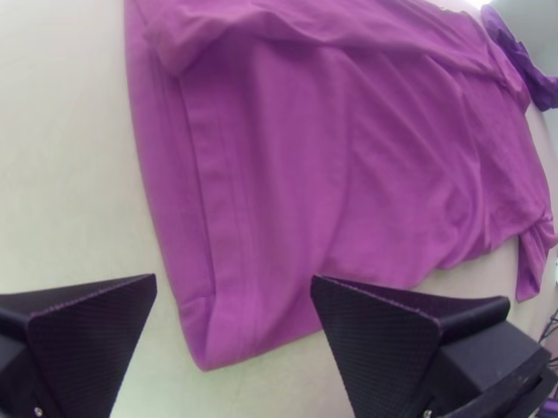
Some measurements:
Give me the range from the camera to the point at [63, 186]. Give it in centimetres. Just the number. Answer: 11.7
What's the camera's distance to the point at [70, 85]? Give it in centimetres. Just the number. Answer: 12.5
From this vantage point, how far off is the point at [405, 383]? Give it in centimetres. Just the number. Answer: 5.2
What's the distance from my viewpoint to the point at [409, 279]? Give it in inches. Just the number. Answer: 6.6
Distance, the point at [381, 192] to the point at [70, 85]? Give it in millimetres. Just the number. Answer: 225
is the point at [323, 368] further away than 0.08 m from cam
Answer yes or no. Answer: yes
